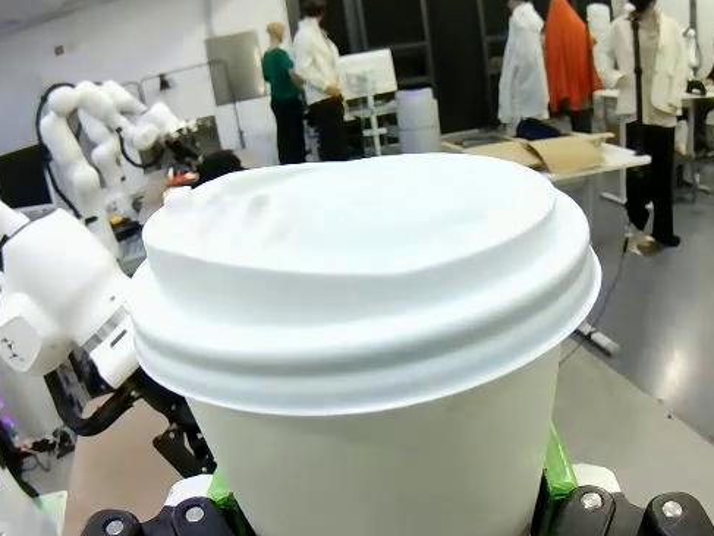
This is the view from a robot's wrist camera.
Question: Does the gap between the lens and pixel x=708, y=343 exceed 300 cm? (yes/no)
Answer: no

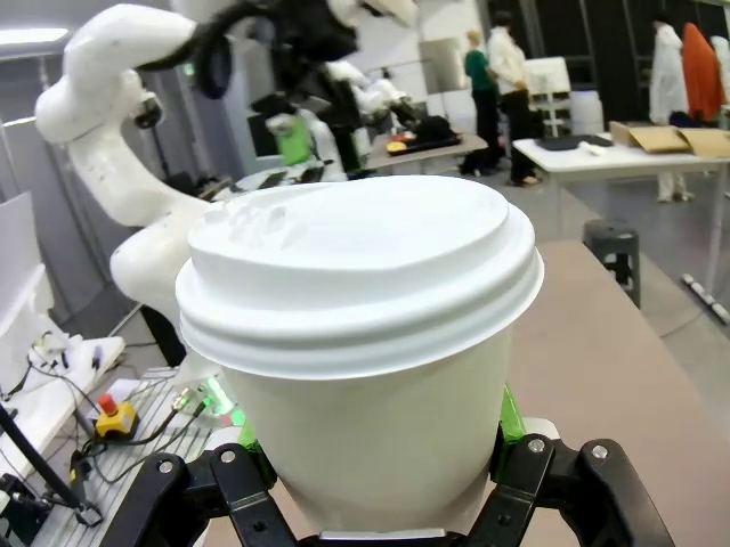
Question: Does the gap between the lens and the black stool @ x=614, y=242 exceed 70 cm? (yes/no)
Answer: yes

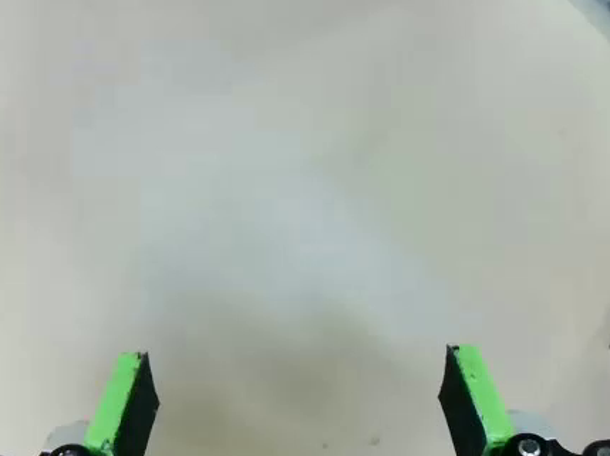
Question: Does the gap between the lens and pixel x=105, y=235 exceed 17 cm? (yes/no)
Answer: yes

